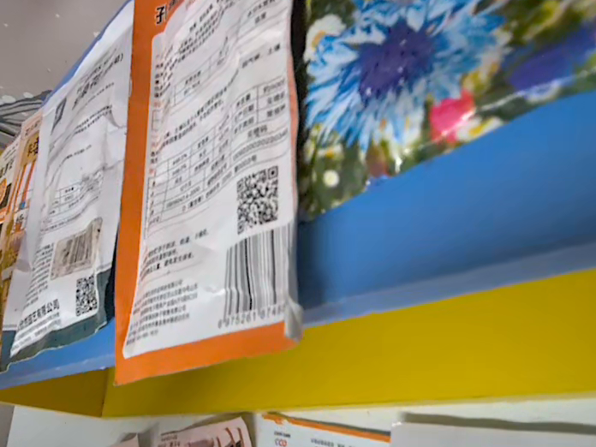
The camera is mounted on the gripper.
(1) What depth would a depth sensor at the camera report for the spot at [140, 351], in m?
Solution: 0.198 m
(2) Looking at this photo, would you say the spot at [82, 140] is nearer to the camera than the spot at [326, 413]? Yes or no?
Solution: yes
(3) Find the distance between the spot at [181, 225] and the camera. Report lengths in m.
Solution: 0.204 m
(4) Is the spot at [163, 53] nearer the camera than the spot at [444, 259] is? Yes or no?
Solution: no
